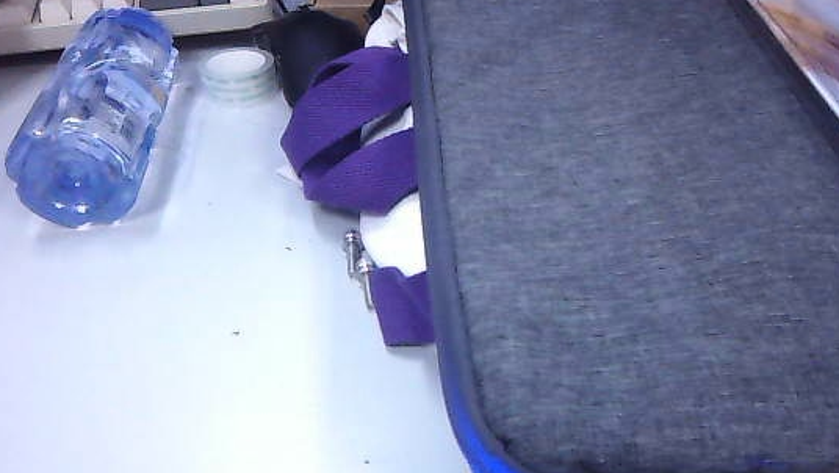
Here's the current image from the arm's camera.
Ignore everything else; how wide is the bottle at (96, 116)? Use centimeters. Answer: 5.8 centimeters.
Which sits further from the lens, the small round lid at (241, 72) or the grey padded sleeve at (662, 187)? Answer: The small round lid.
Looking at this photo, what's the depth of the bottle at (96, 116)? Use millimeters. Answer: 330 millimeters.
